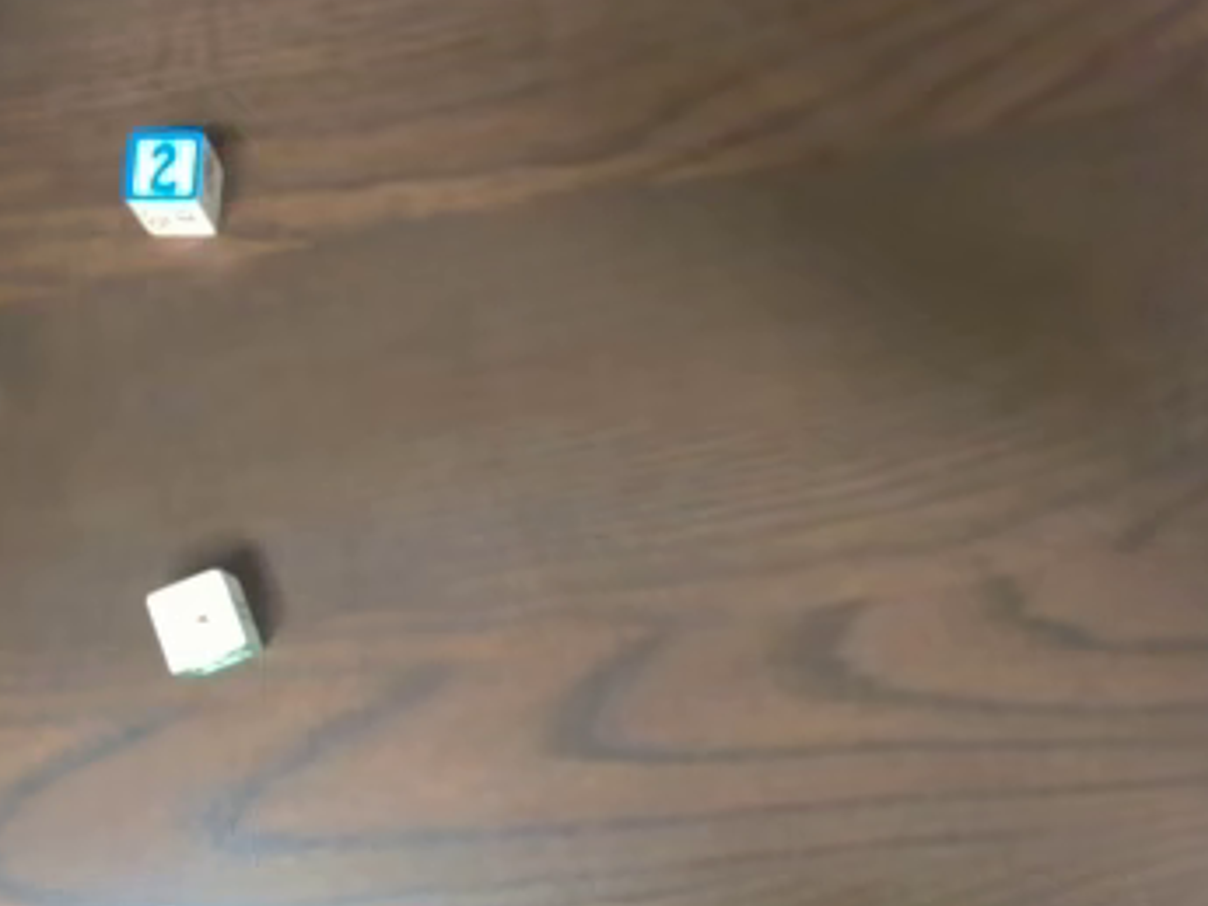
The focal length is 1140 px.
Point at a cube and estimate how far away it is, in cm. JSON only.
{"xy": [197, 610], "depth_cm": 41.6}
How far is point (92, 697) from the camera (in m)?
0.445
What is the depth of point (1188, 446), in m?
0.433
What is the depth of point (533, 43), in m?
0.469
